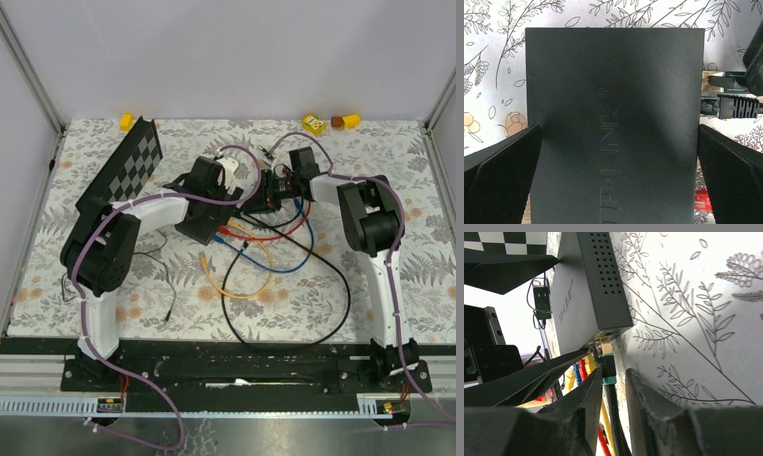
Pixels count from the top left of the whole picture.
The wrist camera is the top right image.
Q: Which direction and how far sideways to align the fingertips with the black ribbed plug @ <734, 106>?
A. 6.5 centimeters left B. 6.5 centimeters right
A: B.
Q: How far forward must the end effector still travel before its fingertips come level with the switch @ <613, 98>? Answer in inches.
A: 0.3 inches.
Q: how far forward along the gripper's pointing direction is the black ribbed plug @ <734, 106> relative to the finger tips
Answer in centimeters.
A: 0.6 centimeters.
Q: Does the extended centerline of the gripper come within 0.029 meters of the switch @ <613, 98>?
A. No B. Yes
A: B.
